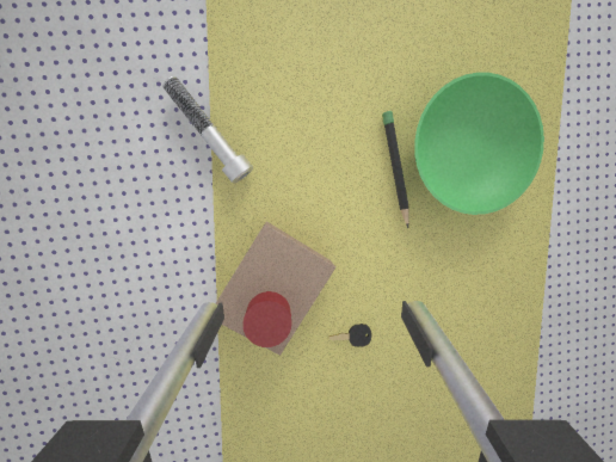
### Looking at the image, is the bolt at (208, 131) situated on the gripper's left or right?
The lateral correction needed for the bolt at (208, 131) is to the left.

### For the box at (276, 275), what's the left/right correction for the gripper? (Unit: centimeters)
To be in line with the box at (276, 275), the fingertips should slide 3.2 cm left.

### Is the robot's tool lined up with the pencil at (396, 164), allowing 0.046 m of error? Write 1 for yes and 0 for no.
0

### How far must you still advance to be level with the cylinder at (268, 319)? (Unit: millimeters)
To be level with the cylinder at (268, 319), the gripper must still advance 78 mm.

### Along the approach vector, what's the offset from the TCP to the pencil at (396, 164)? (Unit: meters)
The along-axis distance from the fingertips to the pencil at (396, 164) works out to 0.169 m.

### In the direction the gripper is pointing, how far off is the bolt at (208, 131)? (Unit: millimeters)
The axial distance from the jaws to the bolt at (208, 131) is 145 mm.

